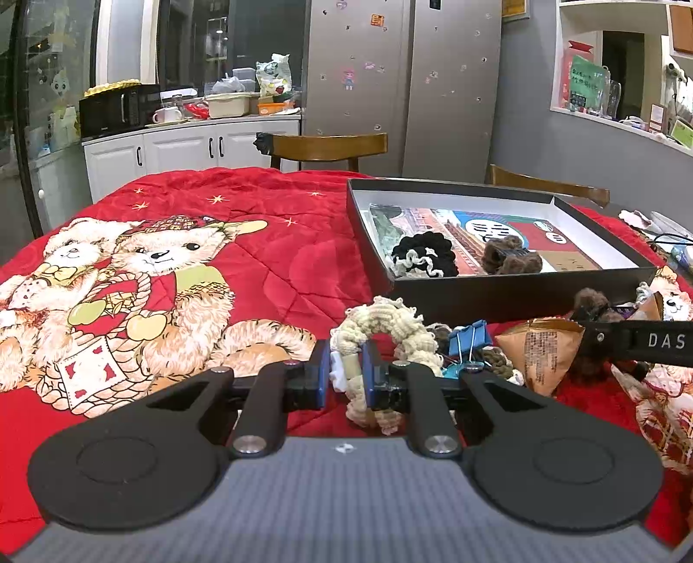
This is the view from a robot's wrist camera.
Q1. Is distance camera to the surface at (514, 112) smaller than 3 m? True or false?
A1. true

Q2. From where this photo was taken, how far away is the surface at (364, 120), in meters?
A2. around 1.333 m

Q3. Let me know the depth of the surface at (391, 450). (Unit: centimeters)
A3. around 5.8 cm

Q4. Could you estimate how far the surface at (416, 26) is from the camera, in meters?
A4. around 1.120 m

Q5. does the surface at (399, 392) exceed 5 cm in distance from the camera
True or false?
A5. true

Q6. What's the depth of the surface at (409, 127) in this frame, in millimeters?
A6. around 1375 mm

